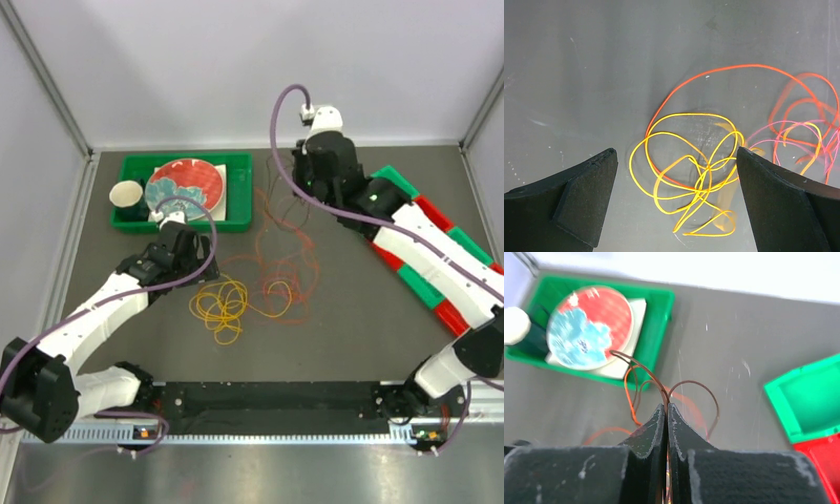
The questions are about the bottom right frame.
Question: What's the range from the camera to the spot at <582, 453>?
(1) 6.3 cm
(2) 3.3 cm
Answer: (2) 3.3 cm

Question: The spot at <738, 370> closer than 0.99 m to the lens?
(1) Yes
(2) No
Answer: (1) Yes

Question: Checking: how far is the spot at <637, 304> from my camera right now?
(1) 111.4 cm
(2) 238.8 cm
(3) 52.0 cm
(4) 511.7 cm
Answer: (3) 52.0 cm

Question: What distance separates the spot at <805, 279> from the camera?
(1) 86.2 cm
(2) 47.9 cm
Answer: (2) 47.9 cm

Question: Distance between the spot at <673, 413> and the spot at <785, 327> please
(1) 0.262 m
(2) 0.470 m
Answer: (2) 0.470 m

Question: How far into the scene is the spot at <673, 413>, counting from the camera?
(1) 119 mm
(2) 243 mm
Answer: (1) 119 mm

